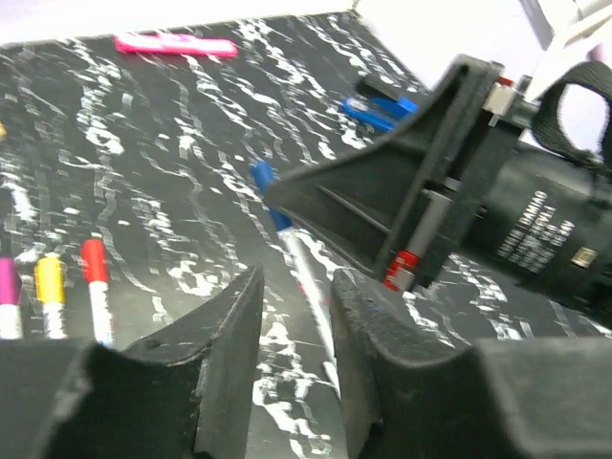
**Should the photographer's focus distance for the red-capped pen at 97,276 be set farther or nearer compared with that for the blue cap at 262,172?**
farther

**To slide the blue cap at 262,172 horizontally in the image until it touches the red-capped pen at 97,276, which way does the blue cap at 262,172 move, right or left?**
left

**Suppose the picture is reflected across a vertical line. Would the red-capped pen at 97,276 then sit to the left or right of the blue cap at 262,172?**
right

